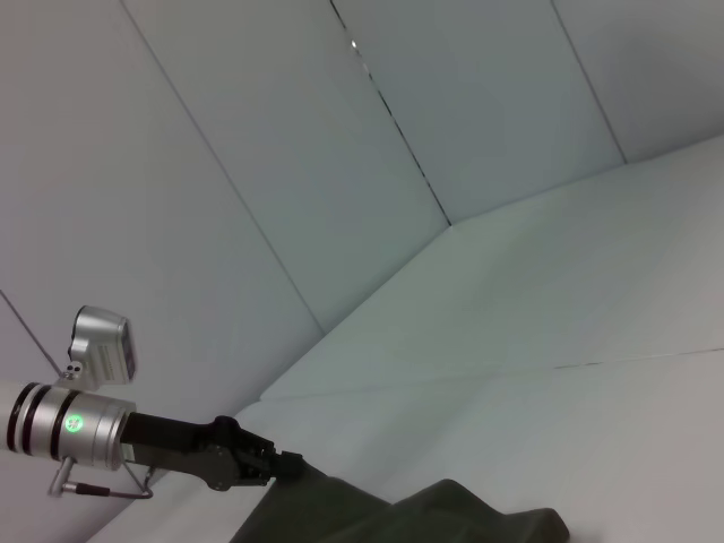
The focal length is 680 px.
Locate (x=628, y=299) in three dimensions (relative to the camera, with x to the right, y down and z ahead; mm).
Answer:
(258, 25, 686)

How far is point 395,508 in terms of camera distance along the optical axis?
52.0 centimetres

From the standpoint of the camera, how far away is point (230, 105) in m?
1.168

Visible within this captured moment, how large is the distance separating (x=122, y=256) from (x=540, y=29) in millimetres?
728

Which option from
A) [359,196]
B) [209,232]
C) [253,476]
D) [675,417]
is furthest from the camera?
[359,196]

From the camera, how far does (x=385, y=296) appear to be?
1.200 meters

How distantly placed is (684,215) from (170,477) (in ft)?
2.431

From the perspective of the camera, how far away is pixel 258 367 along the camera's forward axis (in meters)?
1.114

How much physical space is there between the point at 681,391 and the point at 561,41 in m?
0.730

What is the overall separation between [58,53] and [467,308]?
2.270 feet

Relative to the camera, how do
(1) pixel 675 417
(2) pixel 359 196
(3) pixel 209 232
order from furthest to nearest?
(2) pixel 359 196
(3) pixel 209 232
(1) pixel 675 417

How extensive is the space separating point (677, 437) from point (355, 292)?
33.19 inches

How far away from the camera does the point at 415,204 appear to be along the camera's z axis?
138.9 centimetres

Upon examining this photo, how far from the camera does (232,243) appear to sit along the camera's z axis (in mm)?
1128

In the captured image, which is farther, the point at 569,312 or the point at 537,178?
the point at 537,178

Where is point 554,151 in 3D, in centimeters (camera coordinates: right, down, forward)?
(32.0, -21.2, 118.4)

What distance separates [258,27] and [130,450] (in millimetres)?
889

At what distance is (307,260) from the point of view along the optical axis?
1.214 m

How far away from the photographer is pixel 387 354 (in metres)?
0.920

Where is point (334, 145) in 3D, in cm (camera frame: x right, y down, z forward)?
(-6.4, -24.2, 128.8)

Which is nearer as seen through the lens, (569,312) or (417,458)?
(417,458)

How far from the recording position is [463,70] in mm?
1212
